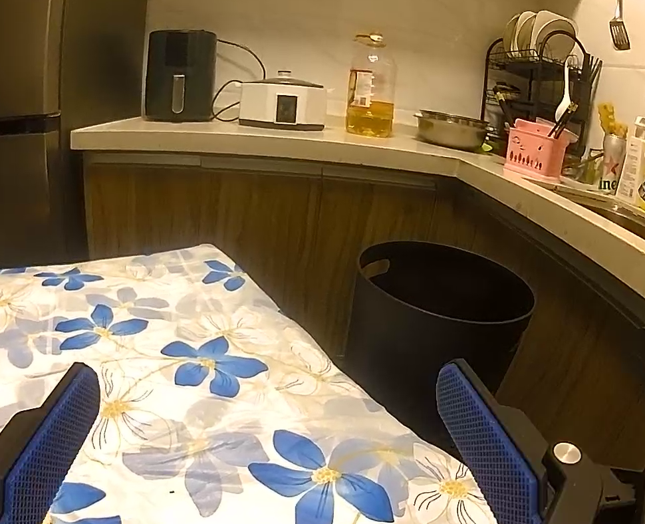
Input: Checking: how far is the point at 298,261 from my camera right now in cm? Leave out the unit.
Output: 104.2
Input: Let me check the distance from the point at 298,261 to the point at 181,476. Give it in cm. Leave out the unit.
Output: 80.9
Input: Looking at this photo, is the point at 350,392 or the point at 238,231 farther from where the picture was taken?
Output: point at 238,231
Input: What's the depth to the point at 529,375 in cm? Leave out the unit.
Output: 64.1
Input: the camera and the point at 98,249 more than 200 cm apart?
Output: no
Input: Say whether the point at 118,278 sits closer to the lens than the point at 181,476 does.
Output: no
